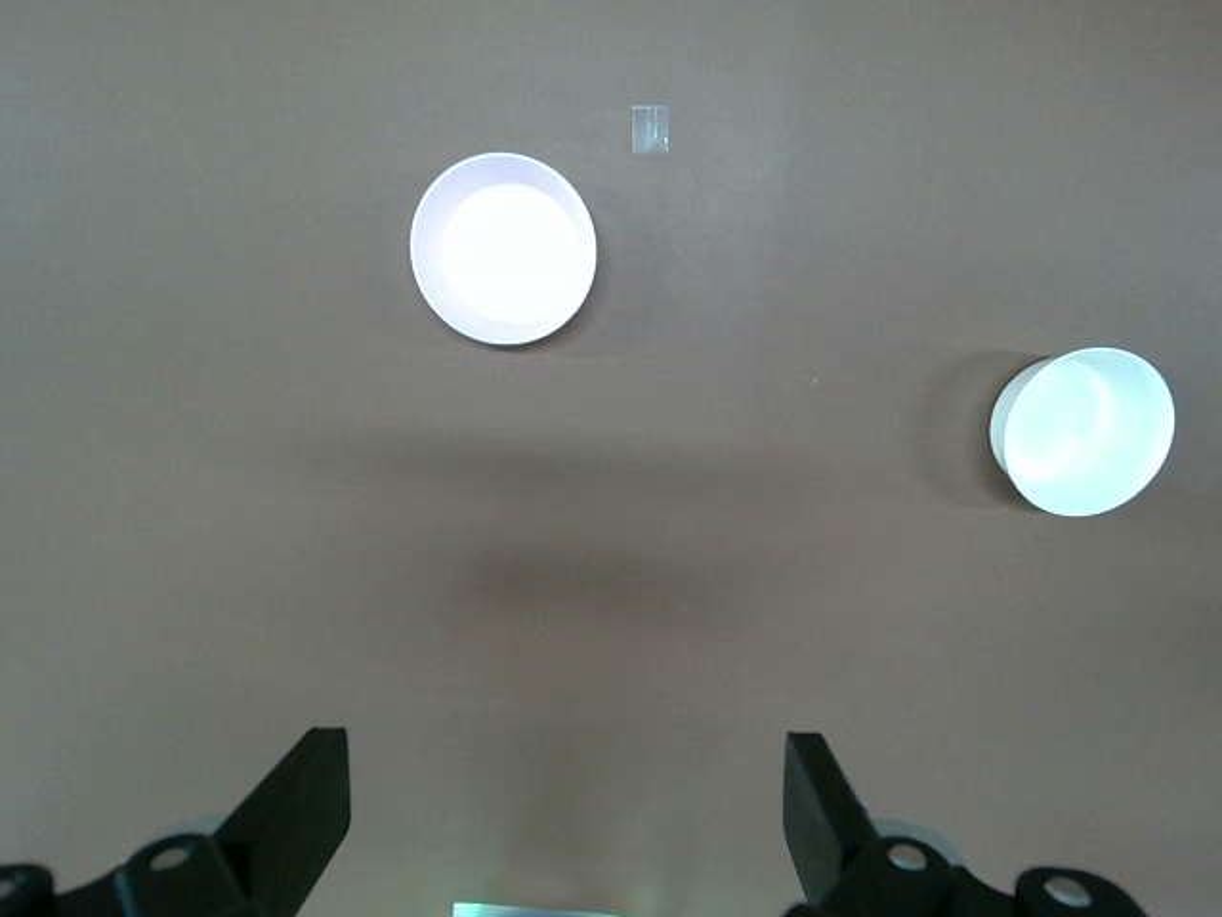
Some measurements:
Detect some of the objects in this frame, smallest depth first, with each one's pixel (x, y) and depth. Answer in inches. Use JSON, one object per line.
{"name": "clear tape piece", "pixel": [650, 123], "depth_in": 19.4}
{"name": "white plate", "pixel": [503, 249], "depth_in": 20.0}
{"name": "white plate", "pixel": [1081, 432], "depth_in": 21.5}

